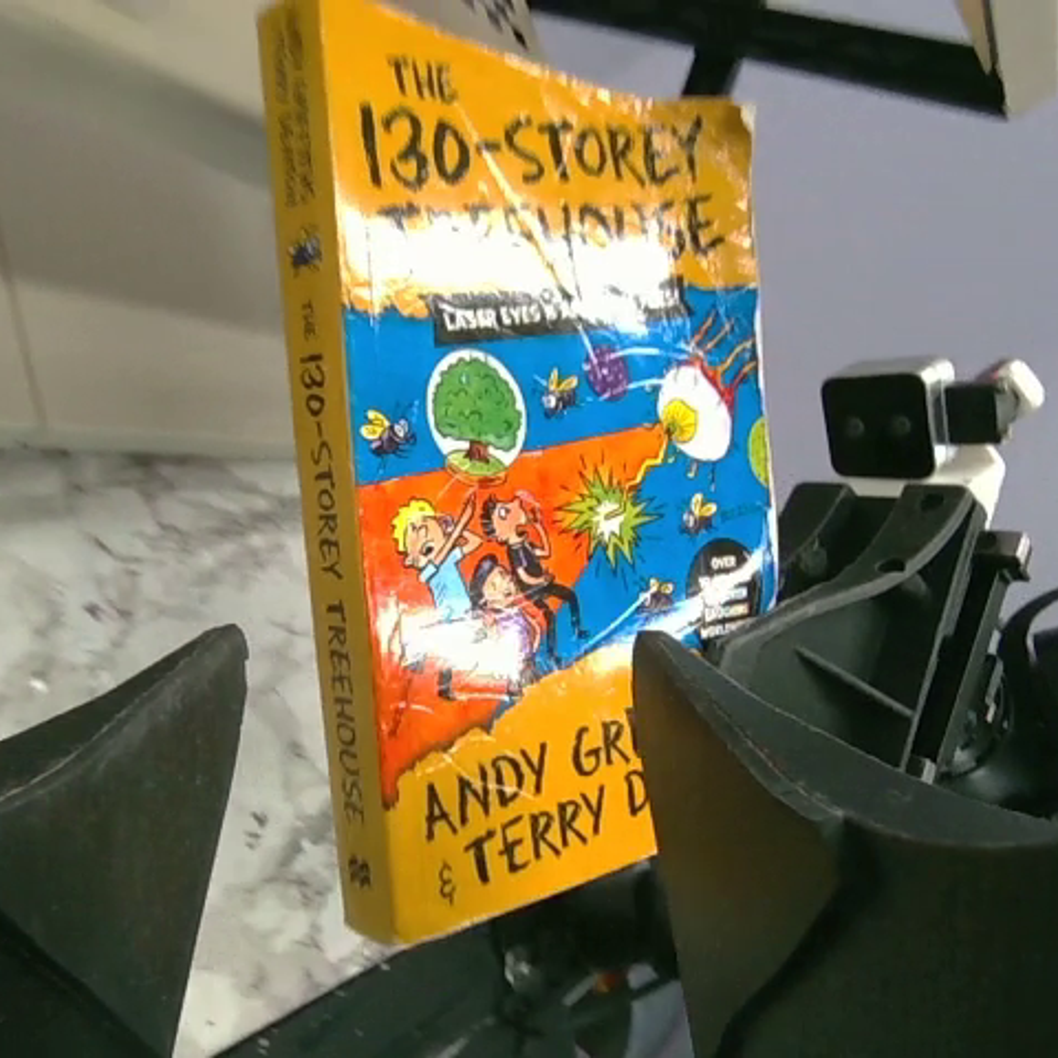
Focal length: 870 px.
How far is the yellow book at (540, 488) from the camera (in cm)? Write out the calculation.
Physical span ≈ 19.4 cm
Edges: (502, 57), (575, 882)
Span in pixels = sqrt((575 - 502)^2 + (882 - 57)^2) = 828 px
Distance from the camera = focal length * physical span / span in pixels = 870 * 19.4 / 828 = 20.4 cm
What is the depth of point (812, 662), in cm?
24.2
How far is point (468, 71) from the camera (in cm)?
19.6
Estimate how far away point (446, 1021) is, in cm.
50.3
